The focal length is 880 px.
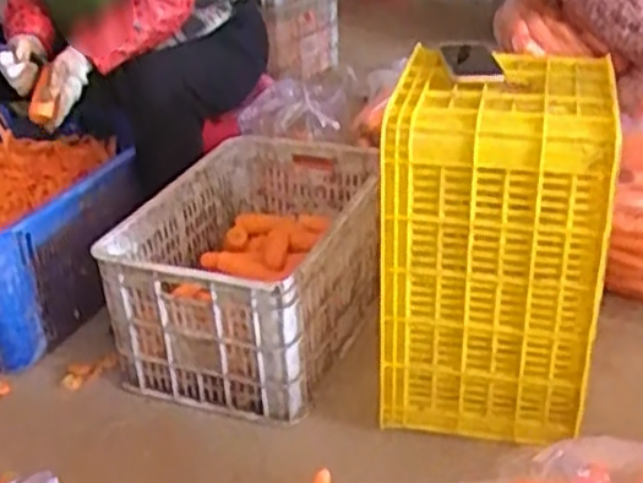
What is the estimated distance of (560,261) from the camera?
116.8 centimetres

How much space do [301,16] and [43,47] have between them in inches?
49.68

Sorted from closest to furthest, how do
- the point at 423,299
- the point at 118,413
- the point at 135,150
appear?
the point at 423,299 < the point at 118,413 < the point at 135,150

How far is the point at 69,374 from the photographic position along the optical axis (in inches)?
58.60

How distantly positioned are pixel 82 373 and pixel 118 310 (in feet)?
0.604

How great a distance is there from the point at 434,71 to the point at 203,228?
58.5cm

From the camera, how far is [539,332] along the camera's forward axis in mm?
1213

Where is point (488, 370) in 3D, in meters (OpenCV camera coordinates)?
(0.240, 0.186, 1.268)

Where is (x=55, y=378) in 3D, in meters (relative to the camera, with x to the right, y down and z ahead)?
(-0.457, 0.235, 1.506)

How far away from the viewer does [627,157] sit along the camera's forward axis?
1.577 meters

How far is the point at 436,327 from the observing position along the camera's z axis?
1.259m

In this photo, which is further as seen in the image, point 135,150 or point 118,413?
point 135,150

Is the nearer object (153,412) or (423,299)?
(423,299)

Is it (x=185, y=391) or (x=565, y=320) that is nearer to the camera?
(x=565, y=320)

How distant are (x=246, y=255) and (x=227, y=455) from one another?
36.8cm

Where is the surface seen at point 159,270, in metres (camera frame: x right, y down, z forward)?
(-0.246, 0.044, 1.337)

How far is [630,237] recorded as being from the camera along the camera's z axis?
1.610 metres

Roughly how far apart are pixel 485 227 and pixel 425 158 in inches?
4.92

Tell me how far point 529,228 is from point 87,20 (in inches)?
31.19

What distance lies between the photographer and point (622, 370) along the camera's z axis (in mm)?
1553

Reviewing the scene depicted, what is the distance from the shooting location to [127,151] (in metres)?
1.629

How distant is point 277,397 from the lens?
1.368 m

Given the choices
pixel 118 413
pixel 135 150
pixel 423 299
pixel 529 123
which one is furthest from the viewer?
pixel 135 150
